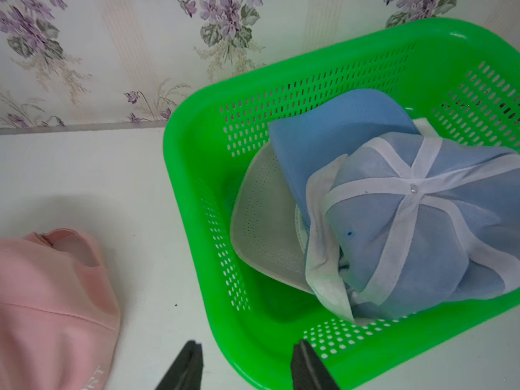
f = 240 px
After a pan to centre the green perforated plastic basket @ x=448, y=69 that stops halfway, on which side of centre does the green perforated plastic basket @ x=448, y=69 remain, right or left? right
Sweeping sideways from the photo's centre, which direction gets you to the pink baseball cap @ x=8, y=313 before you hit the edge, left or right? left
